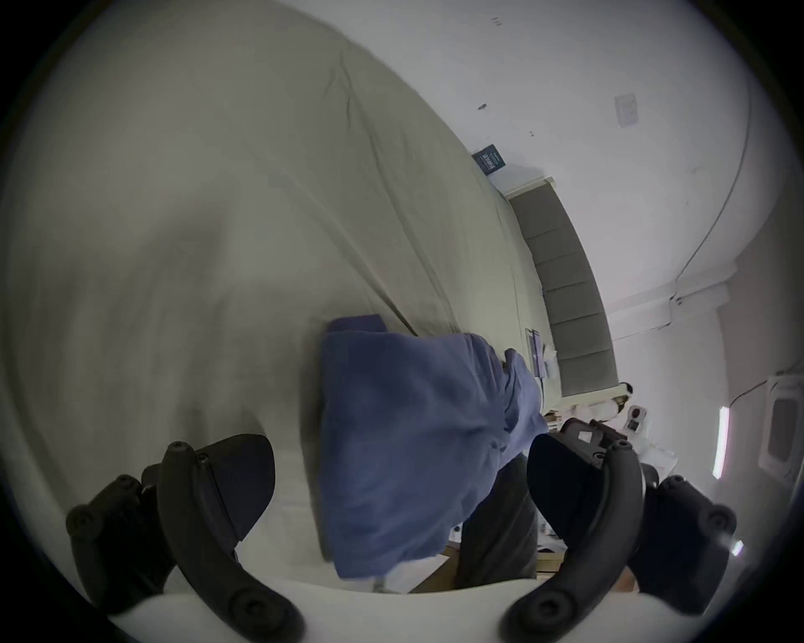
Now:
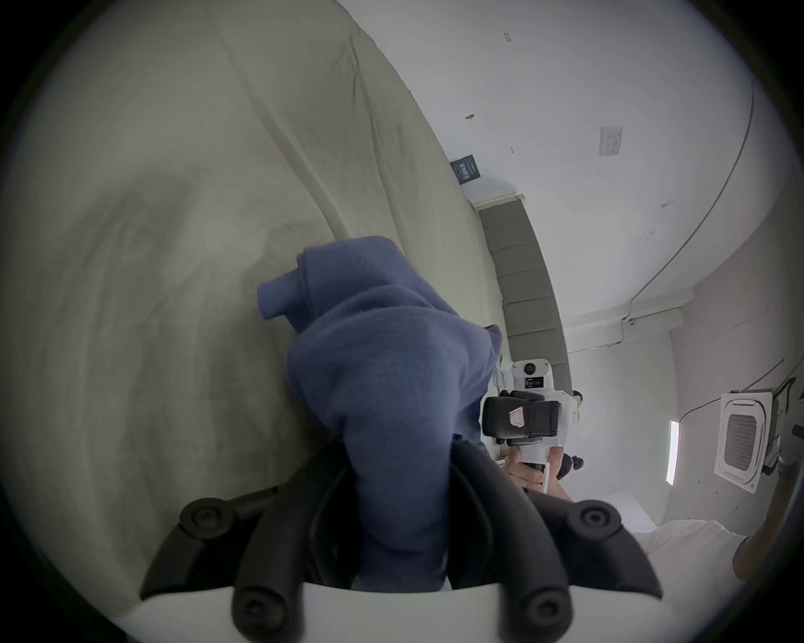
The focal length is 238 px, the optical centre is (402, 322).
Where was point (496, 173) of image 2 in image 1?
[521, 159]
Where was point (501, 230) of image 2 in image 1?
[534, 216]
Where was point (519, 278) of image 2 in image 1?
[557, 263]
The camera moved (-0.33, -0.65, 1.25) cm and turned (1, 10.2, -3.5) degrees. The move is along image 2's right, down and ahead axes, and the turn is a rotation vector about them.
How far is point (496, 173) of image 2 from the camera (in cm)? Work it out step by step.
In image 1: (521, 159)
Lens distortion: too large to triangulate
Estimated depth ≈ 113.4 cm
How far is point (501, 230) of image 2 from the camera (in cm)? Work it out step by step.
In image 1: (534, 216)
Lens distortion: too large to triangulate
Estimated depth ≈ 123.3 cm
